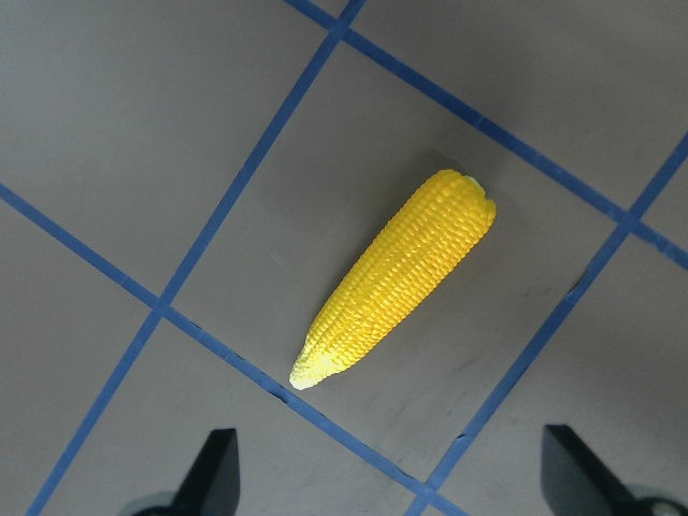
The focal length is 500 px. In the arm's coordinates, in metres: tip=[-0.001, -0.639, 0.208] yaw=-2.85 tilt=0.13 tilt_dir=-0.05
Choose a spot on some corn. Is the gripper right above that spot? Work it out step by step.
Corn: pixel (447, 215)
Going straight down, the gripper lands at: (397, 322)
Gap right in the image: about 0.031 m
Gap up in the image: about 0.075 m
Image right, in the arm's axes = (cos(yaw), sin(yaw)) = (cos(-2.85), sin(-2.85)) = (-0.958, -0.287)
Image up, in the arm's axes = (-sin(yaw), cos(yaw)) = (0.287, -0.958)
Move = gap right * image right + gap up * image up = 0.031 * (-0.958, -0.287) + 0.075 * (0.287, -0.958) = (-0.008, -0.081) m
Goal = tip + move = (-0.001, -0.639) + (-0.008, -0.081) = (-0.009, -0.720) m
Distance to move = sqrt((-0.008)^2 + (-0.081)^2) = 0.081 m
Lined up (within 0.02 m)? 0.081 >= 0.02, so no
